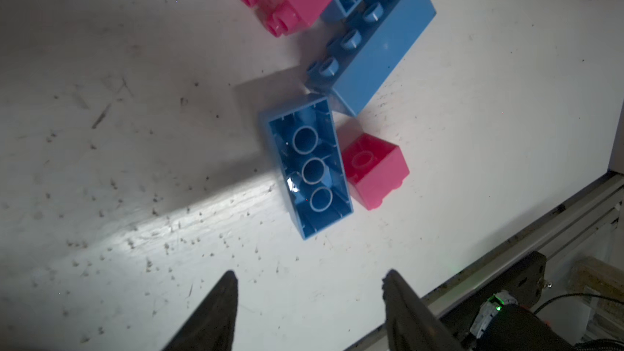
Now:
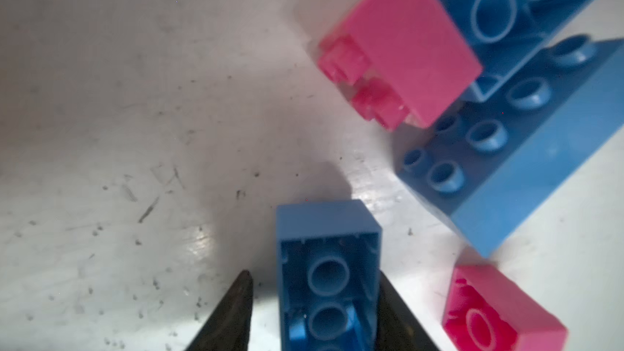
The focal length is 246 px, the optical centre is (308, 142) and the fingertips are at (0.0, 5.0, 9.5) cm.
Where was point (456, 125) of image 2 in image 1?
[335, 41]
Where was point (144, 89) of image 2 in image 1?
[87, 7]
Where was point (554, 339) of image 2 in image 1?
[400, 154]
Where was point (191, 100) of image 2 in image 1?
[133, 19]
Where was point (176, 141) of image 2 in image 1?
[121, 55]
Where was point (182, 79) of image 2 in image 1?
[123, 0]
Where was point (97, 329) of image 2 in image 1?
[57, 232]
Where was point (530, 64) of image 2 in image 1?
out of view
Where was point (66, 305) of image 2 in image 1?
[22, 212]
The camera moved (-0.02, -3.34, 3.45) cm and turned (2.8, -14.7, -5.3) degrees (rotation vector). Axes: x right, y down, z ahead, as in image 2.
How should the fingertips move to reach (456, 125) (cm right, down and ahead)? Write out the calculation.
Match in image 1: (335, 41)
Lens distortion: small, but non-square pixels can throw off triangulation
Depth ≈ 8.1 cm
Right of the camera = (x - centre x) × depth / focal length = (456 - 308) × 8.1 / 246 = 4.9 cm
Down from the camera = (y - centre y) × depth / focal length = (125 - 142) × 8.1 / 246 = -0.6 cm
From the fingertips = (right, down, depth) - fingertips = (4.9, -0.6, 8.1) - (0.0, 5.0, 9.5) = (4.9, -5.6, -1.4) cm
Between the fingers? no
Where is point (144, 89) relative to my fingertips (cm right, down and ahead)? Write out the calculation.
Match in image 1: (87, 7)
Lens distortion: small, but non-square pixels can throw off triangulation
Depth ≈ 7.8 cm
Right of the camera = (x - centre x) × depth / focal length = (144 - 308) × 7.8 / 246 = -5.2 cm
Down from the camera = (y - centre y) × depth / focal length = (89 - 142) × 7.8 / 246 = -1.7 cm
From the fingertips = (right, down, depth) - fingertips = (-5.2, -1.7, 7.8) - (0.0, 5.0, 9.5) = (-5.2, -6.7, -1.7) cm
Between the fingers? no
